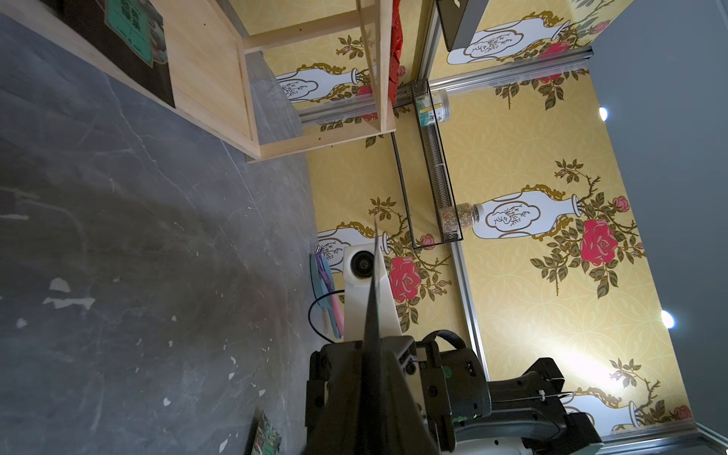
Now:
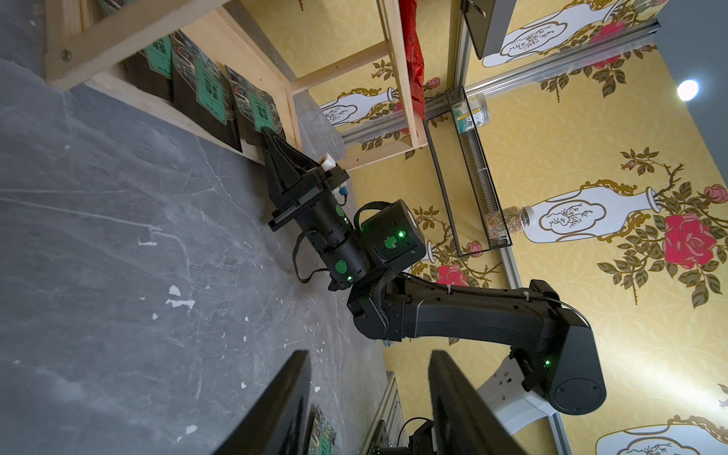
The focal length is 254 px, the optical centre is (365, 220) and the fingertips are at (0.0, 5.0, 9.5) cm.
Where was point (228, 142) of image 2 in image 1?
[154, 91]
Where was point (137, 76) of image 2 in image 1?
out of view
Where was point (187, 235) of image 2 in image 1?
[85, 208]
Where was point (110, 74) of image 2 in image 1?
out of view
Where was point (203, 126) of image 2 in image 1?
[115, 61]
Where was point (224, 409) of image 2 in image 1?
[137, 436]
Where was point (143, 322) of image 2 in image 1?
[3, 333]
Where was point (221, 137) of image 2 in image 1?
[144, 82]
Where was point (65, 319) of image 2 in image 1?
out of view
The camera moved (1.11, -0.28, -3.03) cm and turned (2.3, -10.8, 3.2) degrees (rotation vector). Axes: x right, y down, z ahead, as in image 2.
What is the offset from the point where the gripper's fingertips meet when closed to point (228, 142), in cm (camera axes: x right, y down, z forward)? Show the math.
Same point in image 1: (154, 91)
Lens distortion: small, but non-square pixels can throw off triangulation
Depth ≈ 26.3 cm
Right of the camera ≈ -14.3 cm
Down from the camera ≈ -7.6 cm
From the fingertips = (right, down, depth) - fingertips = (-14.3, -7.6, 26.3) - (0.0, 5.0, 9.5) = (-14.3, -12.6, 16.8) cm
Is that point where the fingertips would close? no
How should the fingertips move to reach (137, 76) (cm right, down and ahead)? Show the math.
Same point in image 1: out of view, so can't triangulate
Depth ≈ 17.9 cm
Right of the camera ≈ -16.1 cm
Down from the camera ≈ -9.6 cm
From the fingertips = (right, down, depth) - fingertips = (-16.1, -9.6, 17.9) - (0.0, 5.0, 9.5) = (-16.1, -14.6, 8.4) cm
Is that point where the fingertips would close? no
